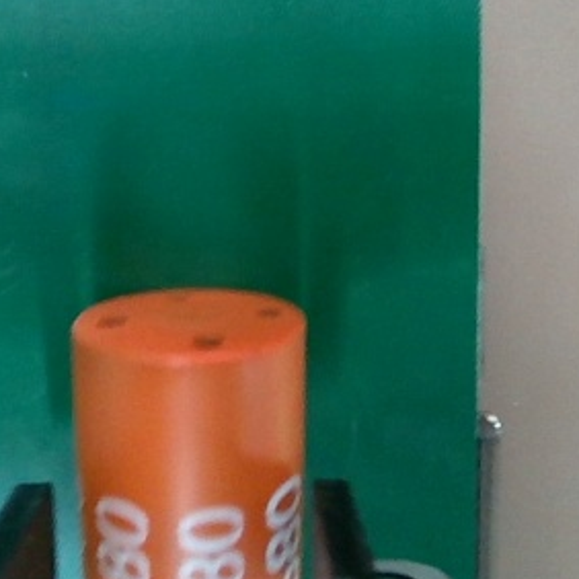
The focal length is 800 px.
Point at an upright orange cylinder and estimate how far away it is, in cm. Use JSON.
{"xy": [189, 481], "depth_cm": 13.3}
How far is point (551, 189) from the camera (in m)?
0.26
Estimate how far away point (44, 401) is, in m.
0.17
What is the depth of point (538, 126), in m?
0.25
